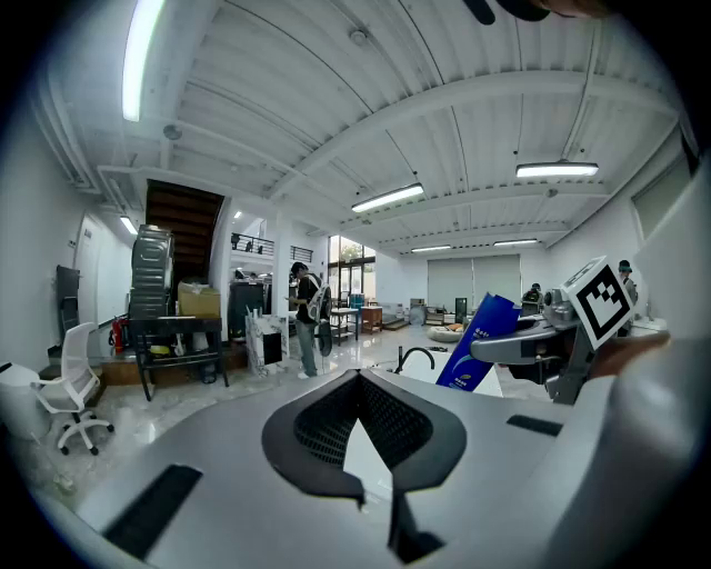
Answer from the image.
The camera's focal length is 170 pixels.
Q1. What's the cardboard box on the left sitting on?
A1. It's sitting on a dark table.

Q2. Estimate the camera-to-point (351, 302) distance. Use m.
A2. approx. 5.76 m

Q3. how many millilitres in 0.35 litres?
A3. 0.35 litres is 350 millilitres.

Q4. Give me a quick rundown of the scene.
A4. It's a wide fisheye view of a bright, white-walled workspace with a ribbed ceiling, strip lights and a shiny floor. A few people are around the room, along with tables, a white office chair and assorted equipment. Grey gripper hardware fills the foreground, with a blue package and a black-and-white marker off to the right.

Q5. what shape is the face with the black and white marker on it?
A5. It's a square, tilted in the view.

